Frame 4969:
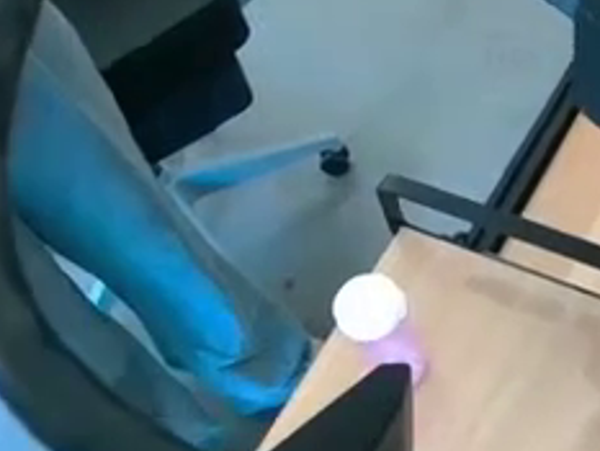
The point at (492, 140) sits 1.65 m from the camera.
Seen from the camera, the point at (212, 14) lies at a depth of 1.15 m.
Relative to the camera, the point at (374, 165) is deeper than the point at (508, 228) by 1.37 m.
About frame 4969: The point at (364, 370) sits 0.37 m from the camera.
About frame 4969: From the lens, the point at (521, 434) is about 0.33 m away.
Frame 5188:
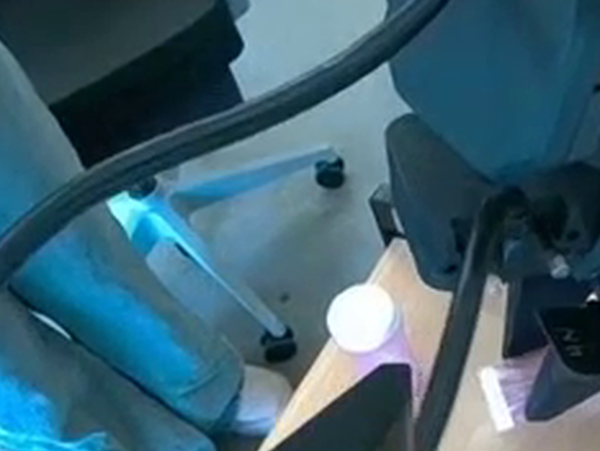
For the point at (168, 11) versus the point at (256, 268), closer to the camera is the point at (168, 11).
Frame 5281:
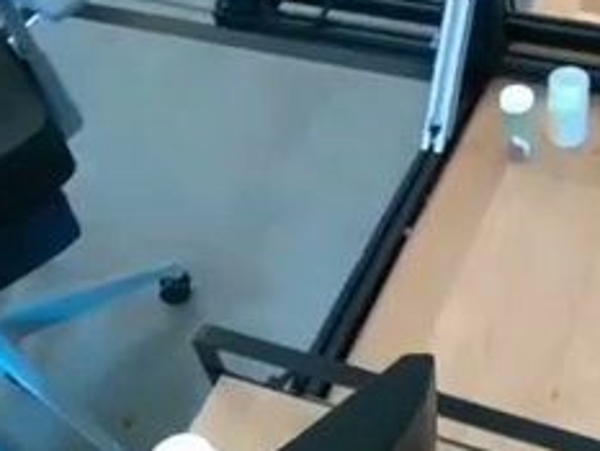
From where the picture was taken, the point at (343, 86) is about 2.09 m away.
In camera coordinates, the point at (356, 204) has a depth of 1.80 m.
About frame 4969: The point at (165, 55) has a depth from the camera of 1.15 m.
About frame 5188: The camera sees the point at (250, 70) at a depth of 2.05 m.
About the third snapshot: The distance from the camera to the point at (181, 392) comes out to 1.58 m.
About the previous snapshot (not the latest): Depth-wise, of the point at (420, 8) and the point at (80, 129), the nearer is the point at (420, 8).
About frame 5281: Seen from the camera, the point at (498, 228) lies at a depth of 0.63 m.
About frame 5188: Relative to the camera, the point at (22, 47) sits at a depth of 1.22 m.
